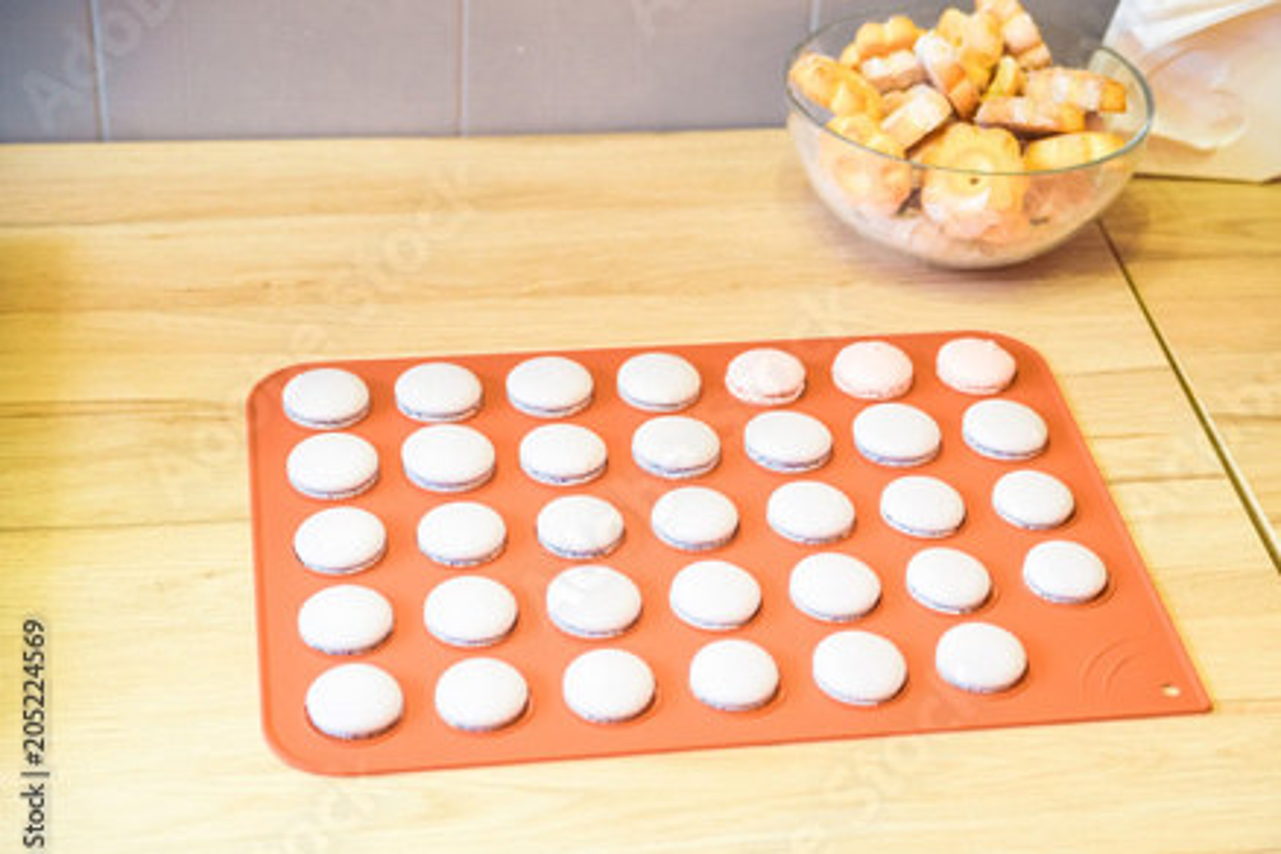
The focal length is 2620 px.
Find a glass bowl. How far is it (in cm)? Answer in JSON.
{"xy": [931, 191], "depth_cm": 128.3}
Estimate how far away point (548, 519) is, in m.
1.152
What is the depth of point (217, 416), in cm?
120.9
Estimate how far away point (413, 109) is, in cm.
141.1
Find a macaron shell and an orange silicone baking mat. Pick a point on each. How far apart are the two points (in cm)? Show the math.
Macaron shell: pixel (355, 703), depth ≈ 106.4 cm
Orange silicone baking mat: pixel (1057, 639), depth ≈ 112.7 cm
Gap in the image plane ≈ 29.4 cm
Depth gap = 112.7 - 106.4 = 6.3 cm
Straight-line distance = √(gap in the image plane² + depth gap²) = √(29.4² + 6.3²) = 30.1 cm
